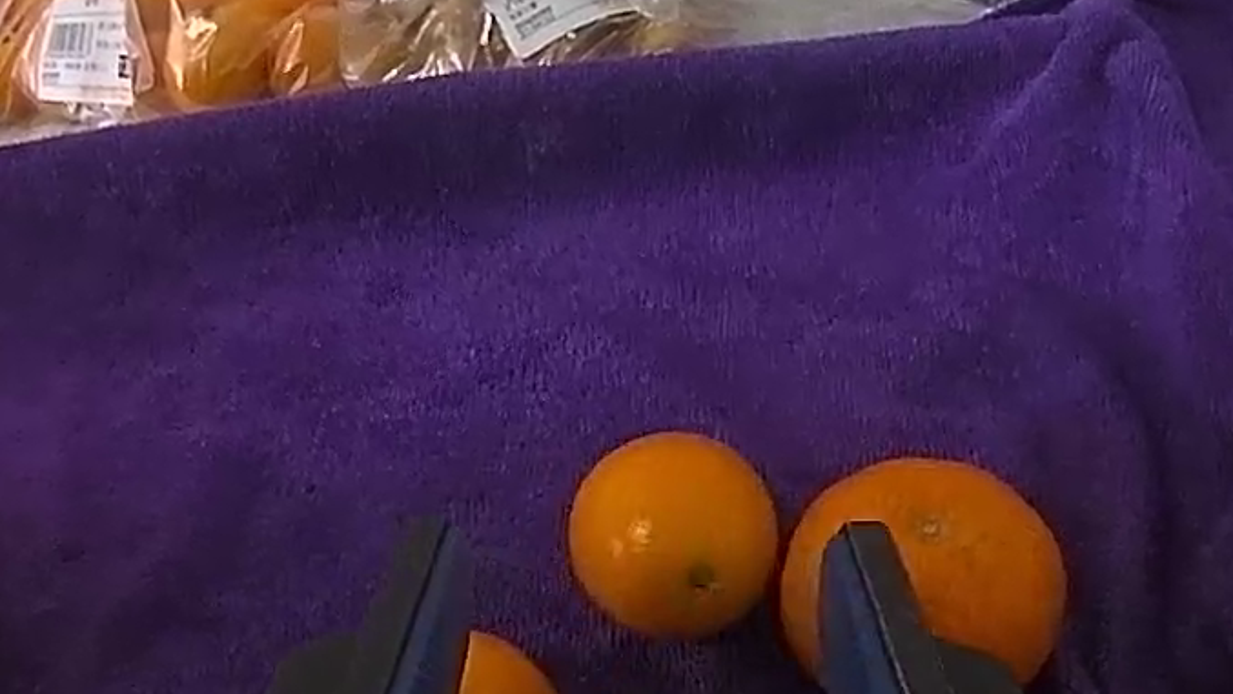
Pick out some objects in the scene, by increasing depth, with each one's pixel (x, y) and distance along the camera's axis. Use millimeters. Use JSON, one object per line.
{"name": "orange fruit", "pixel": [986, 572], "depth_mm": 142}
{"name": "orange fruit", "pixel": [669, 534], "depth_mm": 156}
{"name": "orange fruit", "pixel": [306, 51], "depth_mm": 319}

